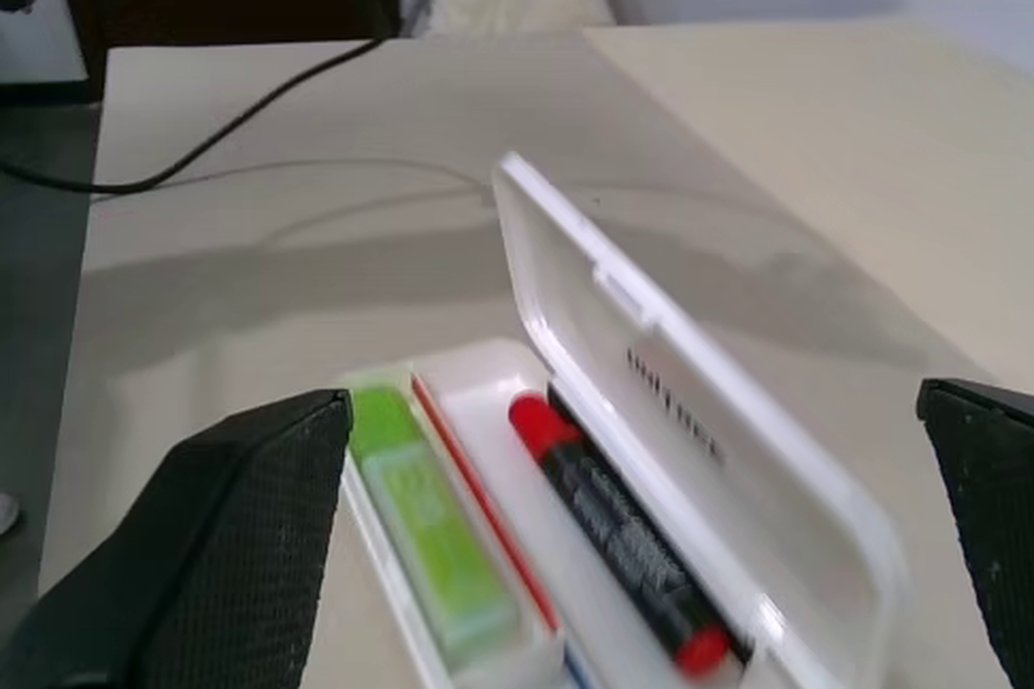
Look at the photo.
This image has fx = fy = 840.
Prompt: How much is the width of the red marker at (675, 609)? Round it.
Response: 2 centimeters

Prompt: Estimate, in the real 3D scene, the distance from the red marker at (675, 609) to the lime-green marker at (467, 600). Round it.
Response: 6 centimeters

